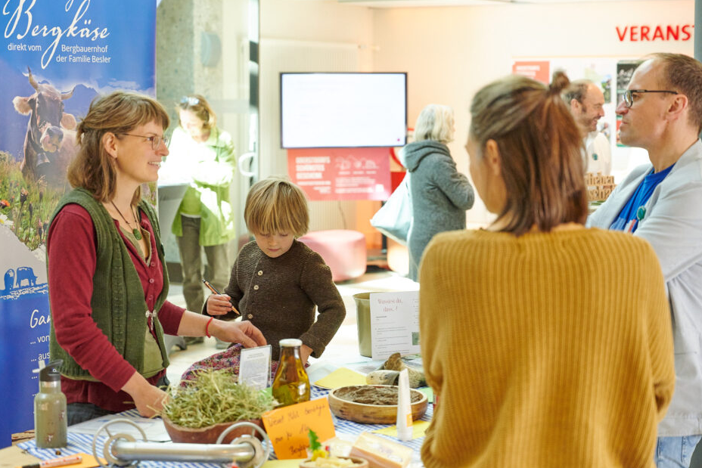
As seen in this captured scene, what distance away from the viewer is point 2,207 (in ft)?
10.9

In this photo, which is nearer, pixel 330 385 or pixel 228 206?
pixel 330 385

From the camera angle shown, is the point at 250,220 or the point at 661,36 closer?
the point at 250,220

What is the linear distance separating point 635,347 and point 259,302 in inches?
58.0

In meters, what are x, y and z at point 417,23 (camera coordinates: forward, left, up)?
(10.69, -0.83, 2.65)

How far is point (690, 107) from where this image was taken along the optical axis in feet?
6.75

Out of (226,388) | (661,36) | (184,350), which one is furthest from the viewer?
(661,36)

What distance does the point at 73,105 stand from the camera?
11.7ft

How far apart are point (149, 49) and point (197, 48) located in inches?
101

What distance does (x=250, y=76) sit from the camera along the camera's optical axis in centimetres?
646

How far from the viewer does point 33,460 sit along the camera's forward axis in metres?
1.78

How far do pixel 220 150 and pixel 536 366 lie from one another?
15.5ft

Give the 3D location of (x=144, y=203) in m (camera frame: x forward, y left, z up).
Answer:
(2.29, 0.56, 0.08)

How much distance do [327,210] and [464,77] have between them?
8.17ft

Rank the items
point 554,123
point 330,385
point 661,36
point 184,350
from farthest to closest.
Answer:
point 661,36
point 184,350
point 330,385
point 554,123

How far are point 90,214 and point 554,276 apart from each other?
1.22 metres

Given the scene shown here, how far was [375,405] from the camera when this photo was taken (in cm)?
204

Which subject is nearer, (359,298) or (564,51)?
(359,298)

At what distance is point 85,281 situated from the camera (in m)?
1.97

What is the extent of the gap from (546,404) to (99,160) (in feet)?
4.37

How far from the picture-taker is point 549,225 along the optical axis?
1218 mm

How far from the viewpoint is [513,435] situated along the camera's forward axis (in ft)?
4.02

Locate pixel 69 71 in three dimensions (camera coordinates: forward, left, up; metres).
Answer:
(3.52, 1.17, 0.68)
